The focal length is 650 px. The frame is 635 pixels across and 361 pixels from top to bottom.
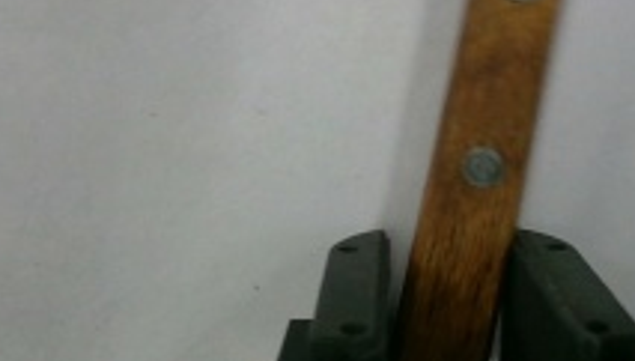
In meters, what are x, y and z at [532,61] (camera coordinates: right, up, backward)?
(0.030, 0.016, -0.088)

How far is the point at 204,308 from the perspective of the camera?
0.111m

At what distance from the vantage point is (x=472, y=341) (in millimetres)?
85

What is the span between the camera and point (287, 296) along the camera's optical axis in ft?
0.359

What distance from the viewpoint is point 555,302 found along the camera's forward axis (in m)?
0.072

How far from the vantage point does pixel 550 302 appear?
0.240 ft

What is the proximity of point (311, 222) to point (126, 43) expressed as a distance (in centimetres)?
4.2

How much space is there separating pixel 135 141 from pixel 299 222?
0.098ft

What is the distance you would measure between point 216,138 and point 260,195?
1.2 centimetres

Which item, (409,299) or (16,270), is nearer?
(409,299)

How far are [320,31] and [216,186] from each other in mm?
30

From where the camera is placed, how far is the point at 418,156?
0.348 ft

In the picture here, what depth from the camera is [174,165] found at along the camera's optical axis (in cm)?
11.1

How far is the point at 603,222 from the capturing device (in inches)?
4.04

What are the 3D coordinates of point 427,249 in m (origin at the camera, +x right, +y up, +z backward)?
(0.015, -0.009, -0.088)

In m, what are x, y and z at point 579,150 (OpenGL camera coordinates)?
(0.043, 0.005, -0.103)

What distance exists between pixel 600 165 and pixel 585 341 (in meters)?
0.047

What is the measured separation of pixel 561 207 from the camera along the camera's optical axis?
0.103 metres

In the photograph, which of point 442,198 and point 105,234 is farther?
point 105,234

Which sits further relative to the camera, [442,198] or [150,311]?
[150,311]
